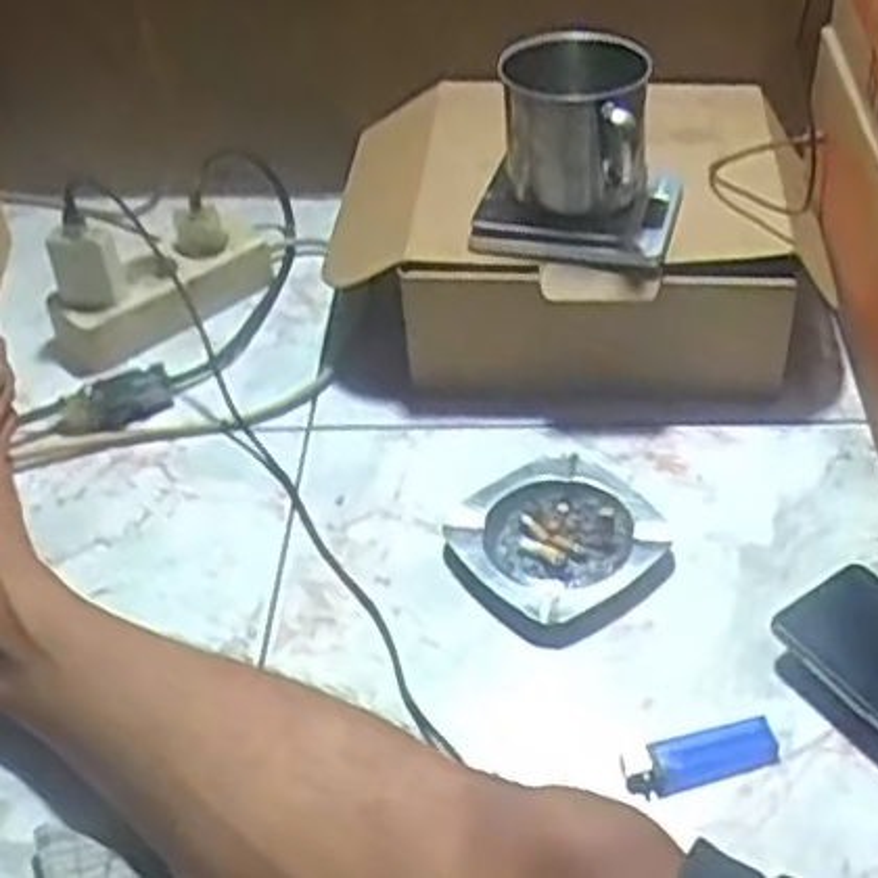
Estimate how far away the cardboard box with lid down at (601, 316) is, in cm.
89.3
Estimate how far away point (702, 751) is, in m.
0.623
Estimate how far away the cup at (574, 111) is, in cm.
76.9
